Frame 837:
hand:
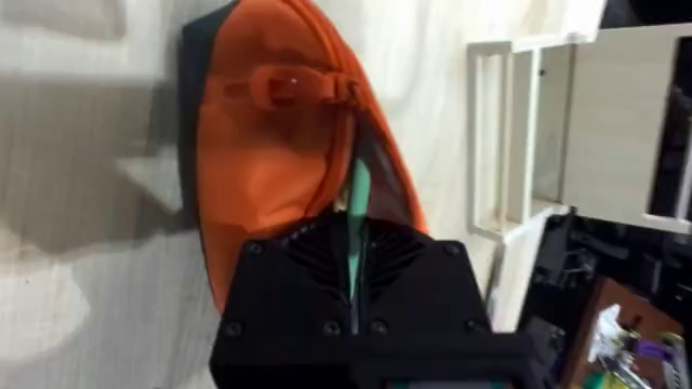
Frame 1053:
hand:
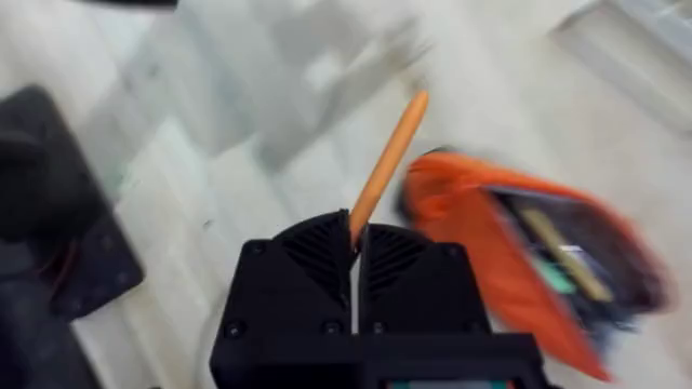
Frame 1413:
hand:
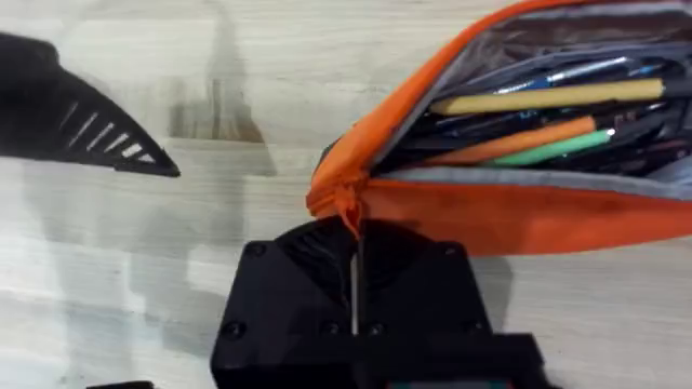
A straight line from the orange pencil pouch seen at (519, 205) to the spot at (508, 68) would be 0.08 meters long.
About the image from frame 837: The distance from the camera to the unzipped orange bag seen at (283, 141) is 0.18 meters.
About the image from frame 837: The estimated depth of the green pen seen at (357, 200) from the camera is 0.18 meters.
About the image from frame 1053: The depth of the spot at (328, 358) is 0.10 meters.
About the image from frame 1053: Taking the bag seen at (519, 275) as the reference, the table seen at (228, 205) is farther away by 0.06 meters.
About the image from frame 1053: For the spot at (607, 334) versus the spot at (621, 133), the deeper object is the spot at (621, 133).
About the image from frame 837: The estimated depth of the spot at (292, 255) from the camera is 0.16 meters.
